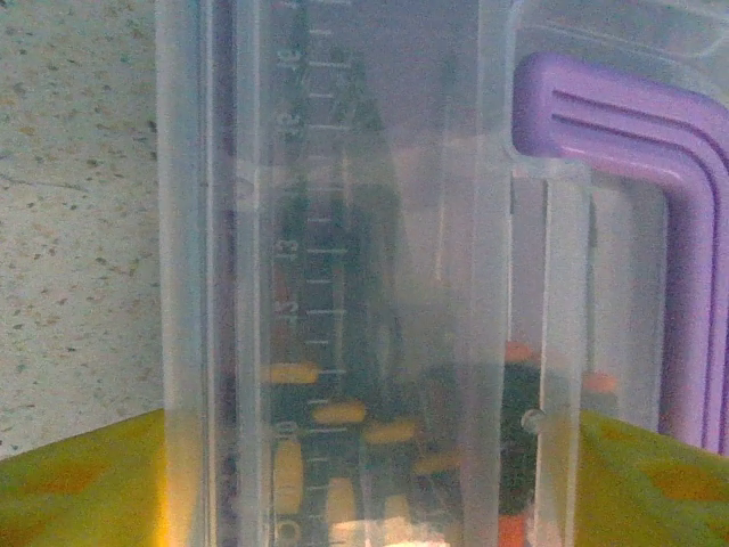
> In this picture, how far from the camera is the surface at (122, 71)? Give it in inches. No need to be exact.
Depth: 7 inches.
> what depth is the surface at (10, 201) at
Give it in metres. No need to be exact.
The surface at (10, 201) sits about 0.16 metres away.
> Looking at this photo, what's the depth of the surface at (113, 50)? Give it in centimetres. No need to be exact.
Estimated at 17 centimetres.
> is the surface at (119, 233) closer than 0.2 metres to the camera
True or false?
true
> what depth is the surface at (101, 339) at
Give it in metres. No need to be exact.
Its depth is about 0.17 metres.
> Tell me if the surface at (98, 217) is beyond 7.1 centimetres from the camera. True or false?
true
